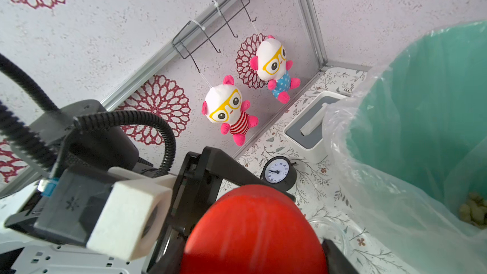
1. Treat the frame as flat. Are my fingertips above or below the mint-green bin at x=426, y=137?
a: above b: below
b
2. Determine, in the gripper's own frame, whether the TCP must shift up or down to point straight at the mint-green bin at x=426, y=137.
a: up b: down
b
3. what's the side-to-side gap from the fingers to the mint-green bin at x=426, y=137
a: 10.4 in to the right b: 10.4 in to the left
a
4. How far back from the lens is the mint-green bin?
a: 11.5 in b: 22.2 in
a
